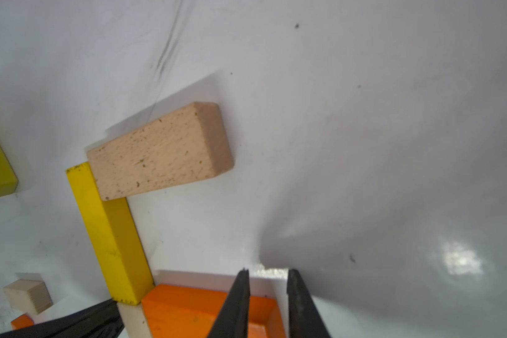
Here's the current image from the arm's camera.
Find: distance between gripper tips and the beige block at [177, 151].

around 6.8 centimetres

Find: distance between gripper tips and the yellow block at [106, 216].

around 10.3 centimetres

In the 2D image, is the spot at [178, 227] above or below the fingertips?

above

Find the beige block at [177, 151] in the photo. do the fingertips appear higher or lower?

lower

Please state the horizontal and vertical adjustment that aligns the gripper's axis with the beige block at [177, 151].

3.9 centimetres left, 5.3 centimetres up

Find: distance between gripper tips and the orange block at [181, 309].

around 5.5 centimetres

